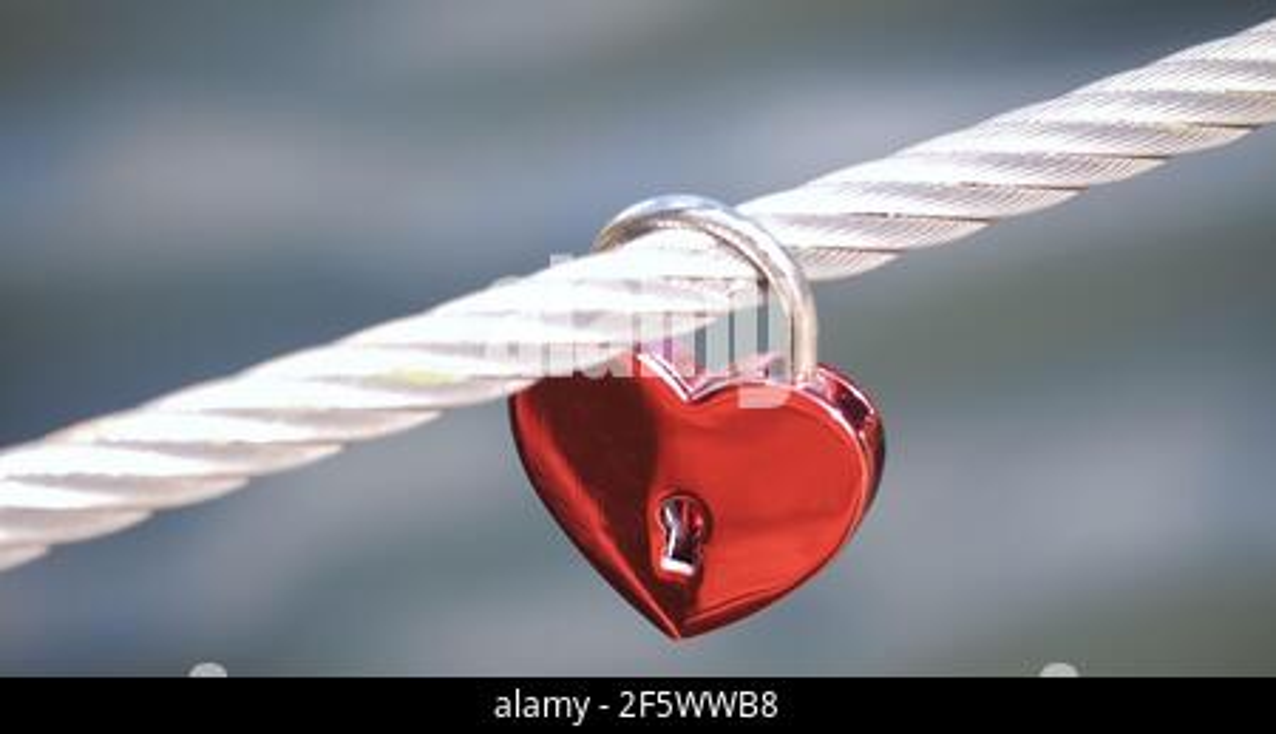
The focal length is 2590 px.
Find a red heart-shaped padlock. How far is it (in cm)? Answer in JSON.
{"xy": [701, 483], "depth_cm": 27.8}
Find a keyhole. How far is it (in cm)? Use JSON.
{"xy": [684, 534], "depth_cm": 28.0}
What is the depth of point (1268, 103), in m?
0.27
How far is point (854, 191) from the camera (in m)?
0.26
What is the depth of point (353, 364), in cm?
24.1
